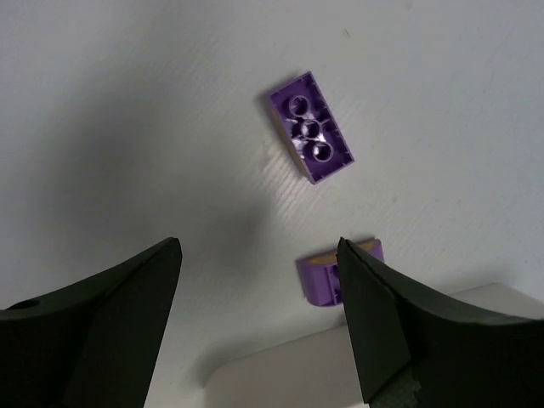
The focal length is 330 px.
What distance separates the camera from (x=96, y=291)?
85 mm

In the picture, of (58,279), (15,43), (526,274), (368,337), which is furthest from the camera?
(526,274)

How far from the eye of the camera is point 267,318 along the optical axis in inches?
9.82

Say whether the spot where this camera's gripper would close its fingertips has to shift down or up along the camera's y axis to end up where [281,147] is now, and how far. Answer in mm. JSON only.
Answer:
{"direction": "up", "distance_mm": 59}

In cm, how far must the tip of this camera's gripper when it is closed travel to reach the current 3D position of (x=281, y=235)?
9.1

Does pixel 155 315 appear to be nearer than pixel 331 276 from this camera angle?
Yes

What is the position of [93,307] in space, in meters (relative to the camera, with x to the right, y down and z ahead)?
(-0.042, 0.023, 0.078)

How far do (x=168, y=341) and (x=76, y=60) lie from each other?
195mm

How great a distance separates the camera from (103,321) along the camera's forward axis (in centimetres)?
8.3

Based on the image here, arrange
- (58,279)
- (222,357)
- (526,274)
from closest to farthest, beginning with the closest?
1. (58,279)
2. (222,357)
3. (526,274)

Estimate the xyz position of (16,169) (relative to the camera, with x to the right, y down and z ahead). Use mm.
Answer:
(-160, -25, 205)

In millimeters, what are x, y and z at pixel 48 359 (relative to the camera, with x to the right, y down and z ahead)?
(-43, 29, 63)

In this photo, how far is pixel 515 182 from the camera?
0.263m

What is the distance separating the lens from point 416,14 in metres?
0.227

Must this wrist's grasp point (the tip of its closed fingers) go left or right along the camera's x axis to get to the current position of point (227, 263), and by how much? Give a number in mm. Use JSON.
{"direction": "left", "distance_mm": 26}

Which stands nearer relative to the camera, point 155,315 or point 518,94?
point 155,315

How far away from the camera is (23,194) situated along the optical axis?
0.208 m

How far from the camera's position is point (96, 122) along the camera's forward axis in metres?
0.208

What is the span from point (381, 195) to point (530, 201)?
13.2 centimetres

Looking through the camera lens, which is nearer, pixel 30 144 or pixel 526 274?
pixel 30 144

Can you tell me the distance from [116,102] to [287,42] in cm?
11.6

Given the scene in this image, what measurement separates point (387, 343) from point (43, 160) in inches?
8.70

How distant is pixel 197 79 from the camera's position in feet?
0.698

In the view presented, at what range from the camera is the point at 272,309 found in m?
0.249

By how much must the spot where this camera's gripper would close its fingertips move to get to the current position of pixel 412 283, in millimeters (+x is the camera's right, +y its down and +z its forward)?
(46, 5, -55)

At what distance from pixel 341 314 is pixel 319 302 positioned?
3.6 centimetres

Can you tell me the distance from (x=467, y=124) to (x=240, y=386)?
25.7 cm
